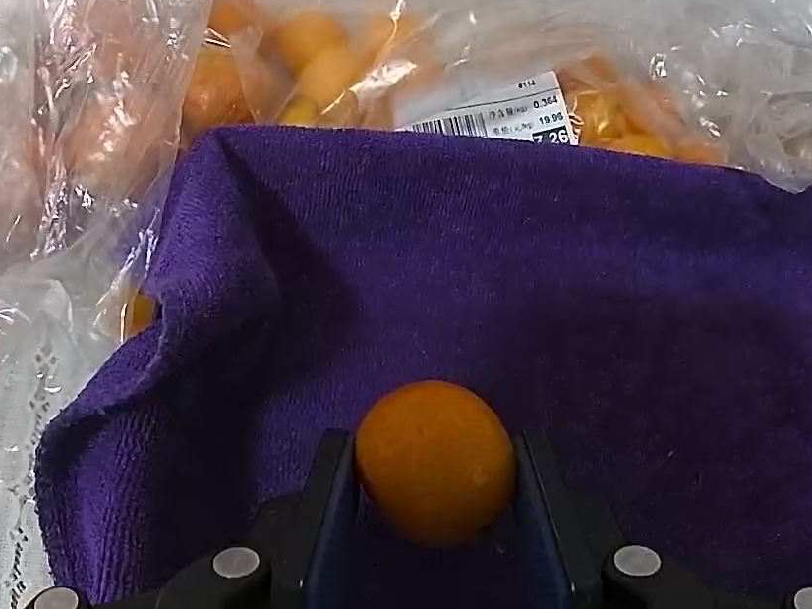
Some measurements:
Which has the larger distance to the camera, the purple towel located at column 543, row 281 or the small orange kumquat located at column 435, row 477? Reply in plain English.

Depth comparison of the purple towel located at column 543, row 281 and the small orange kumquat located at column 435, row 477: the farther is the purple towel.

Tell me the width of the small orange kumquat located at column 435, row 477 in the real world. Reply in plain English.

The width across the small orange kumquat located at column 435, row 477 works out to 2.8 centimetres.

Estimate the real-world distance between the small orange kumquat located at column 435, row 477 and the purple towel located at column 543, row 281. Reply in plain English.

Taking depth into account, the small orange kumquat located at column 435, row 477 and the purple towel located at column 543, row 281 are 9.3 centimetres apart.

